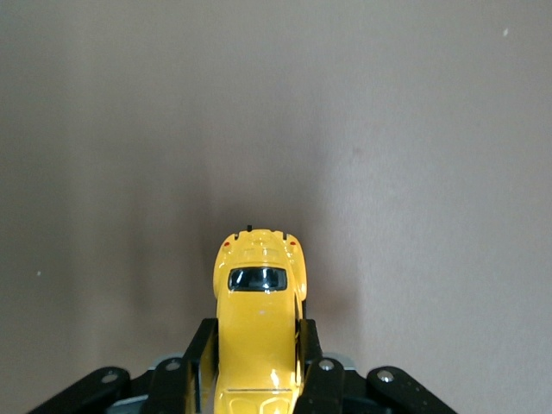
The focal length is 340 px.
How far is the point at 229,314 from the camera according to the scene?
0.146m

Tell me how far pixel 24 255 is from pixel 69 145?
0.067m

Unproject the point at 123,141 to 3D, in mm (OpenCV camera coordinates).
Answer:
(-85, -38, 182)

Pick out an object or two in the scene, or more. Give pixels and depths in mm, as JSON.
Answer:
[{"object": "yellow beetle car", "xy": [258, 332], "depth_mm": 145}]

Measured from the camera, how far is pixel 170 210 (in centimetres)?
18.2

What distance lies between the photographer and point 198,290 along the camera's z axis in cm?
18.2

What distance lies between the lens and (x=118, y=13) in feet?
0.594

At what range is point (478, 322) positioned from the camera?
175 millimetres

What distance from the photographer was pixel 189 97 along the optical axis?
18.0 cm

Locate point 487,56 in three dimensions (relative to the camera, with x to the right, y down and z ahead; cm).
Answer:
(10.9, -8.1, 17.3)

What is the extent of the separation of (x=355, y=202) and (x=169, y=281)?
110 millimetres

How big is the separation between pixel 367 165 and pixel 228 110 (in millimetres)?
80

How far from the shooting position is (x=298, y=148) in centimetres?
17.8

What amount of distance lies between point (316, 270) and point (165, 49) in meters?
0.145

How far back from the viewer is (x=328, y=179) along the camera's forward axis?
17.8 centimetres
